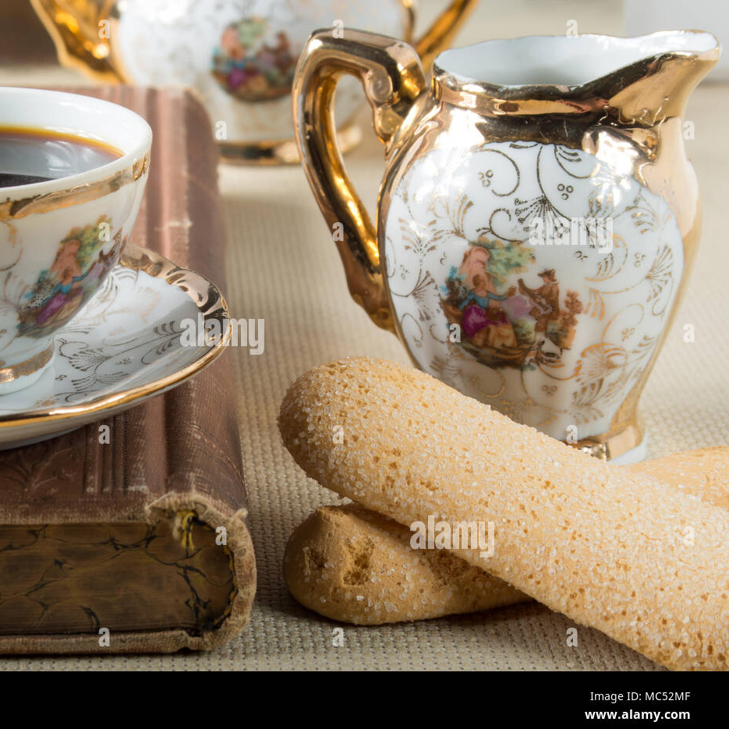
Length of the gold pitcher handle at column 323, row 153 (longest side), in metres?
0.06 metres.
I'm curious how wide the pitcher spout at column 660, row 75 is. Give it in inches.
1 inch.
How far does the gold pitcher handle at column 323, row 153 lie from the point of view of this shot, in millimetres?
364 millimetres.
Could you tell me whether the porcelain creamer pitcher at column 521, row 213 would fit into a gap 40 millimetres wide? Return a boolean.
False
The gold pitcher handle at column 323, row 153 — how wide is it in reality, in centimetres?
2 centimetres.
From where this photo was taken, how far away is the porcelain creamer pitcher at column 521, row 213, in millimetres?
325 millimetres.
